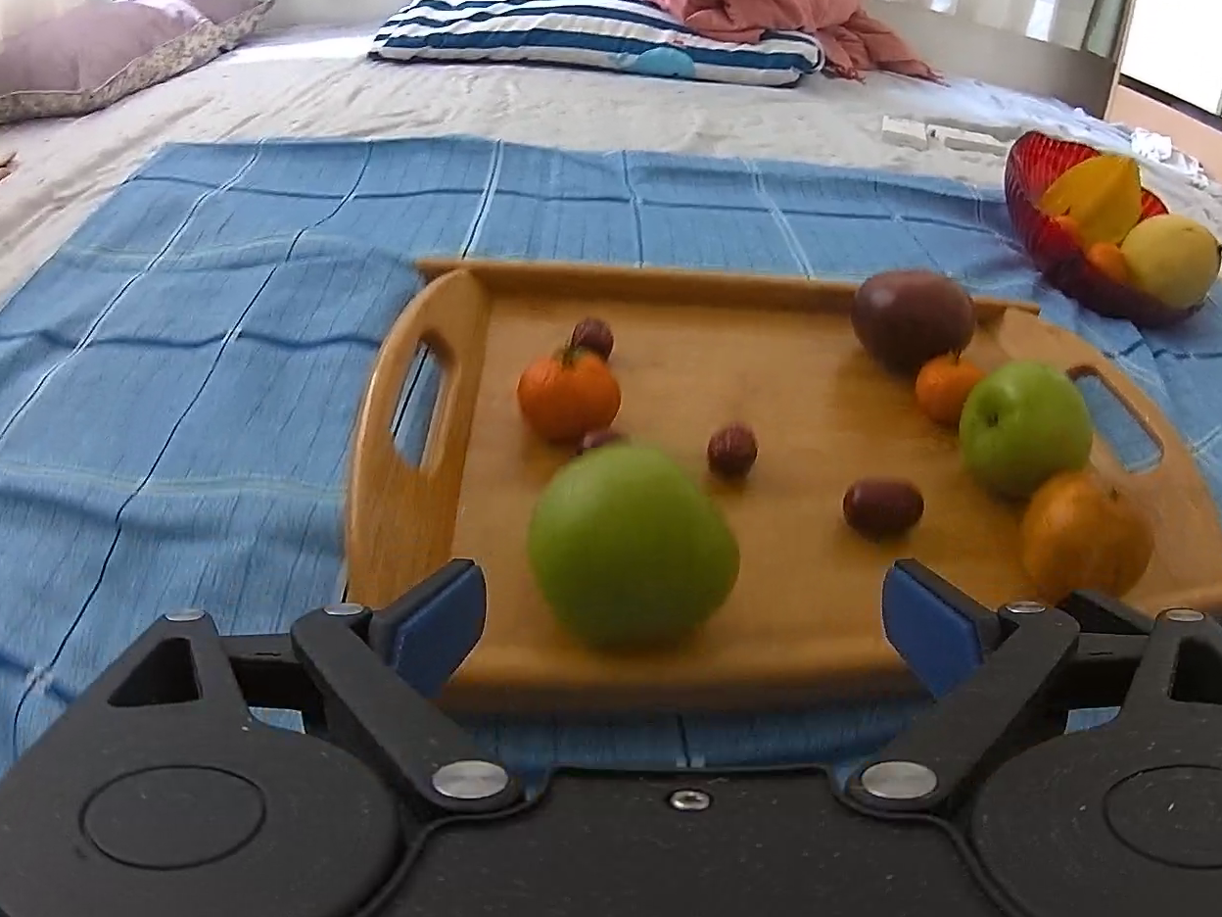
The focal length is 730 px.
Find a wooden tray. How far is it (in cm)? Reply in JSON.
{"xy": [419, 519], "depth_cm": 23.4}
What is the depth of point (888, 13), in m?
1.527
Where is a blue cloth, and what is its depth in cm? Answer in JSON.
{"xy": [204, 323], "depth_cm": 33.1}
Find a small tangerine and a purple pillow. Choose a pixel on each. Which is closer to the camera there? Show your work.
Small tangerine: pixel (948, 387), depth ≈ 32.8 cm
Purple pillow: pixel (106, 59), depth ≈ 80.4 cm
Compare the depths: 32.8 < 80.4
Closer: small tangerine
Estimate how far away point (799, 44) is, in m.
1.049
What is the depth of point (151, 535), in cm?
21.9
